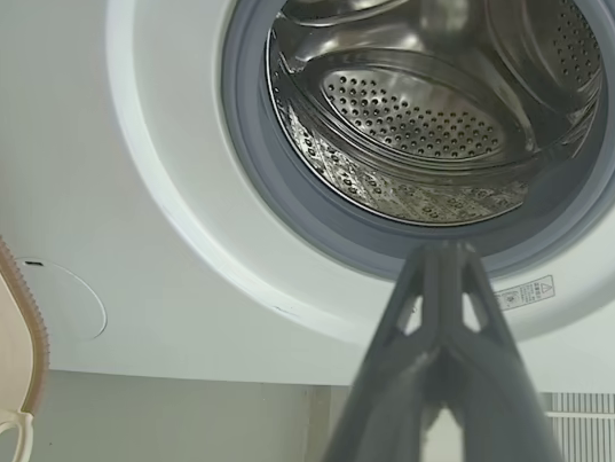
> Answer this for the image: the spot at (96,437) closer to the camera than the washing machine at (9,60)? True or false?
False.
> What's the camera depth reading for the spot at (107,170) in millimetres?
Around 536 mm.
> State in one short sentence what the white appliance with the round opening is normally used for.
It is used for washing clothes and other laundry.
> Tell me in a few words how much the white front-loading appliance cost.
Can't tell from the photo.
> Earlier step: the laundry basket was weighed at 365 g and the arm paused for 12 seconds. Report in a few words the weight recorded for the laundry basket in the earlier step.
365 g
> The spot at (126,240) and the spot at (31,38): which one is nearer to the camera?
The spot at (31,38).
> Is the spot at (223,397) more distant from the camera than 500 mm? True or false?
True.
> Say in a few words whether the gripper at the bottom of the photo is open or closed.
It looks closed.
